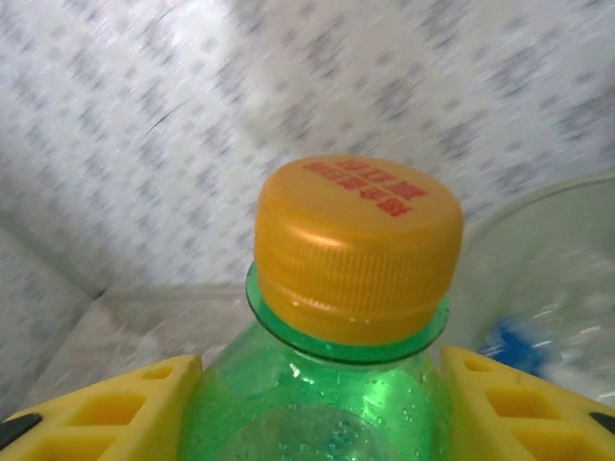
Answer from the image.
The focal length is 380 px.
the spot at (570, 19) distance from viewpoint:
31 cm.
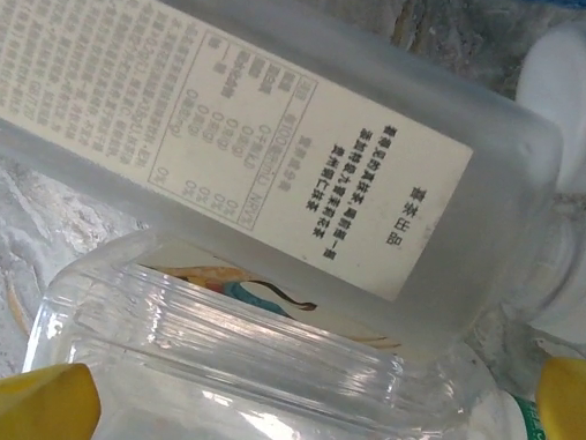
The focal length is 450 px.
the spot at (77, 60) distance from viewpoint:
8 cm.
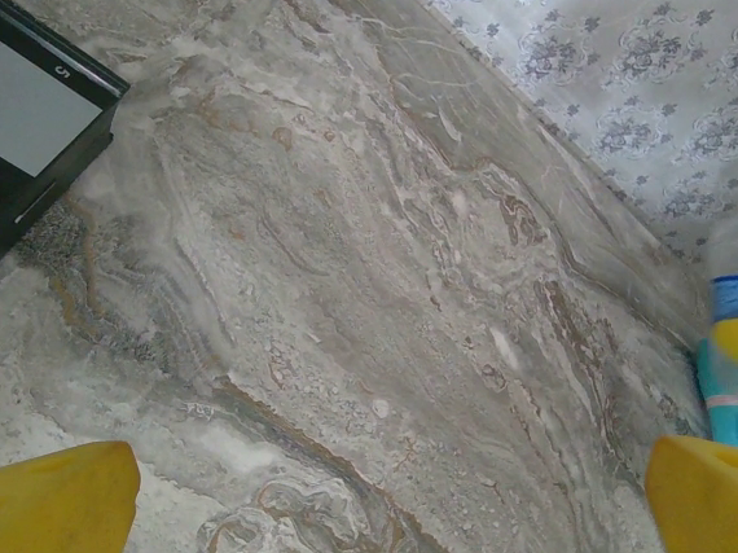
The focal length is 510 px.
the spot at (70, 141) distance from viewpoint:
19 cm.
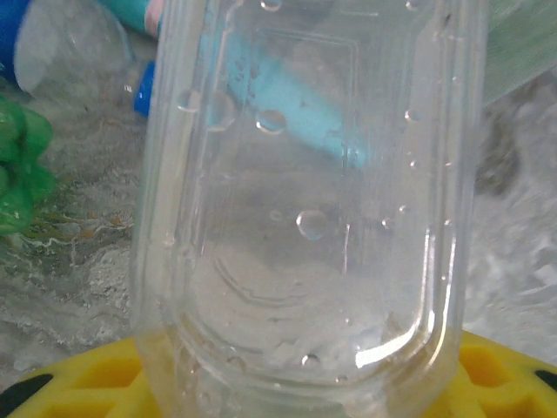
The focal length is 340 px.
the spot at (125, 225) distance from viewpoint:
19 cm.
